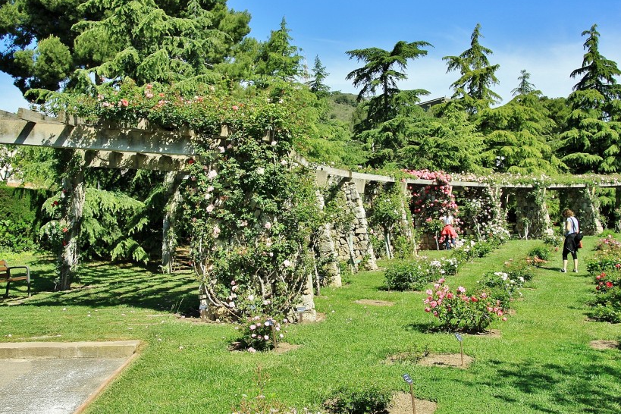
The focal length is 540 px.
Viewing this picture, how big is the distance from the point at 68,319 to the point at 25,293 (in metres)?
3.89

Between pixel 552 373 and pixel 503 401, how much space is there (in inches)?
40.2

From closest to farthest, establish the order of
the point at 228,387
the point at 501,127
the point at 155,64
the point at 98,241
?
1. the point at 228,387
2. the point at 155,64
3. the point at 98,241
4. the point at 501,127

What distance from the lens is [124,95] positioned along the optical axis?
24.7ft

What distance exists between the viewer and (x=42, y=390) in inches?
193

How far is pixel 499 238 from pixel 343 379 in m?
15.2

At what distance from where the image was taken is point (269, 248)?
7.03 m

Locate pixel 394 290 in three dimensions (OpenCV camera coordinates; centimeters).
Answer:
(157, 155, 1017)

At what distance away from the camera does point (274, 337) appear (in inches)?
236

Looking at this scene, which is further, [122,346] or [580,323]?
[580,323]

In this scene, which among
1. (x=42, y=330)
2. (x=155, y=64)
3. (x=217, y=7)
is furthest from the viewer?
(x=217, y=7)

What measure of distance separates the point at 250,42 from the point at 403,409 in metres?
18.6

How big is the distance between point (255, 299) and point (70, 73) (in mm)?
15885

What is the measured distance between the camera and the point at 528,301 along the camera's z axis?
8764 mm

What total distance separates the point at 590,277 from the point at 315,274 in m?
5.71

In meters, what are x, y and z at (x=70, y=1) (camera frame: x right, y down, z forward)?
(-8.59, -7.33, 18.72)

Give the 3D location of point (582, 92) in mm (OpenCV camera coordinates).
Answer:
(15053, -6330, 30167)

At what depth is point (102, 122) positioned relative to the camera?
25.3 feet

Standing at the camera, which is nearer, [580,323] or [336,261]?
[580,323]

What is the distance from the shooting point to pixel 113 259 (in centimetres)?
1629

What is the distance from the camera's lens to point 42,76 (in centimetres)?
1866

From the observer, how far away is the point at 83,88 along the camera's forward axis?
1341 centimetres

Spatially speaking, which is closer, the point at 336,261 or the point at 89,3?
the point at 336,261
